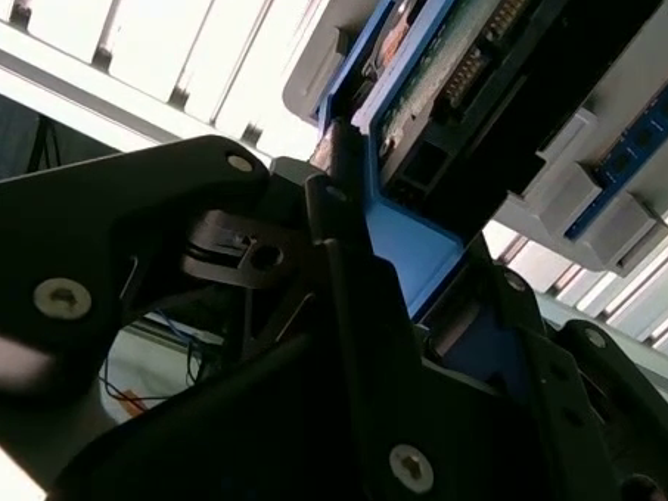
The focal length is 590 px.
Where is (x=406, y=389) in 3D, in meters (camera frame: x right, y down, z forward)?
(0.009, 0.018, 0.075)

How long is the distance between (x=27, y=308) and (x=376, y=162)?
3.42 inches

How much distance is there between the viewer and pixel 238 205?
0.346 ft

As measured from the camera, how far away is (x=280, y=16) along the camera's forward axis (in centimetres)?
26.3

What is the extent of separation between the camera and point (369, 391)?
0.235 feet

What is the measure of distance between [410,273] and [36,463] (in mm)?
85

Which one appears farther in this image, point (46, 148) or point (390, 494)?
point (46, 148)

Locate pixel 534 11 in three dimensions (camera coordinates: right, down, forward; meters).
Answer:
(0.036, -0.043, 0.101)

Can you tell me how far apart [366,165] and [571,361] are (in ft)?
0.21

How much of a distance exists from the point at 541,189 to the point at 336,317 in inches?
9.43

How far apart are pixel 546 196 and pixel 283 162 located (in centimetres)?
20.9

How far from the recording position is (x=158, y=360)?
51.03 inches

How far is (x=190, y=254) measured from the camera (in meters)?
0.10

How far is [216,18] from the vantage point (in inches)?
10.40

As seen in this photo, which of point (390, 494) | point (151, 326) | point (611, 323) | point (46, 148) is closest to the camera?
point (390, 494)

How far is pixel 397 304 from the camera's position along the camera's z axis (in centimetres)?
8.9

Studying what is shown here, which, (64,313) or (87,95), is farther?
(87,95)

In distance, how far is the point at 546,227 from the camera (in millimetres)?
295

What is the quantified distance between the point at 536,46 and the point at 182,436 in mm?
88

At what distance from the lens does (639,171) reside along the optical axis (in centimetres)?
28.9

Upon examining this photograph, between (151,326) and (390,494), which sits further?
(151,326)

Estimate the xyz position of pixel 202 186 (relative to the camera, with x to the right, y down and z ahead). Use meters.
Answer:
(-0.022, -0.011, 0.099)

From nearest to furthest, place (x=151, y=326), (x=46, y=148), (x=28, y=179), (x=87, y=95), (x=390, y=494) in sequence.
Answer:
(x=390, y=494) → (x=28, y=179) → (x=87, y=95) → (x=46, y=148) → (x=151, y=326)
